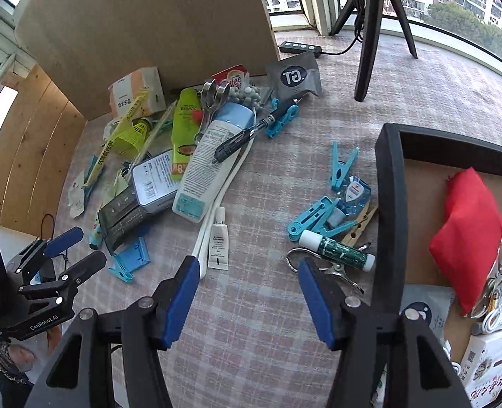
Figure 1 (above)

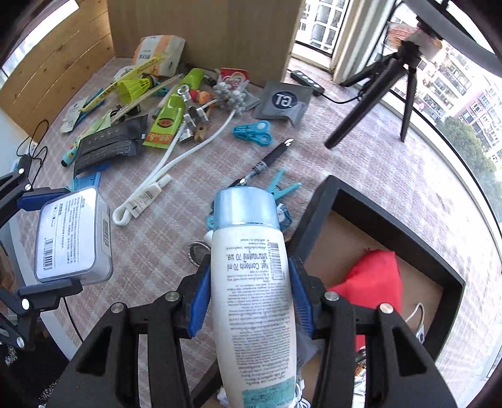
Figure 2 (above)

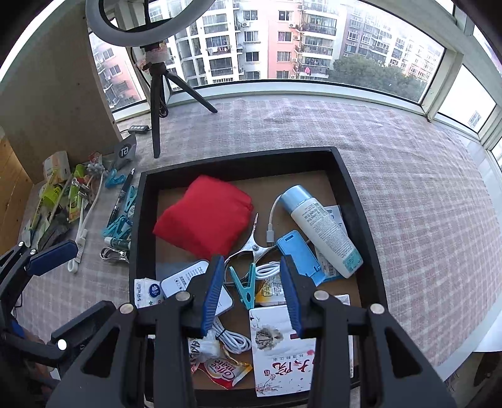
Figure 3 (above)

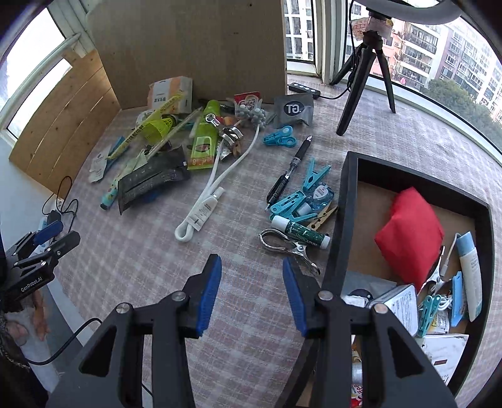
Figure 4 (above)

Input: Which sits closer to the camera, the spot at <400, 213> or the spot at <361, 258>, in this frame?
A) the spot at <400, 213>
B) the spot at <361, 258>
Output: A)
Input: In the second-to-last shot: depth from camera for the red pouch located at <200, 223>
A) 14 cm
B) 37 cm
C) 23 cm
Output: C)
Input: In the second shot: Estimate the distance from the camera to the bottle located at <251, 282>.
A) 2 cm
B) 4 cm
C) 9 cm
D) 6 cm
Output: C)
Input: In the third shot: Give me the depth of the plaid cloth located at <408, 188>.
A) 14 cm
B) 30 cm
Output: B)
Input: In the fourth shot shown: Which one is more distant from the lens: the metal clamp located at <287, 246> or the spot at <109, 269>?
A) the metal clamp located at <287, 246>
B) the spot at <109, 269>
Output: B)
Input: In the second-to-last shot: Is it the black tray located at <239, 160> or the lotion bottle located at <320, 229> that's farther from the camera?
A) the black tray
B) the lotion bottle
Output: A)
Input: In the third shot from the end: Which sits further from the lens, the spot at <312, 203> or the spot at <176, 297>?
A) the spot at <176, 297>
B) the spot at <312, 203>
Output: B)
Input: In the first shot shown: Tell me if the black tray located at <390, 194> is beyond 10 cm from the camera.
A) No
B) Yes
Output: B)
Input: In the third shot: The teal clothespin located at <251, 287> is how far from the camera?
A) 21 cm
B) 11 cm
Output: A)
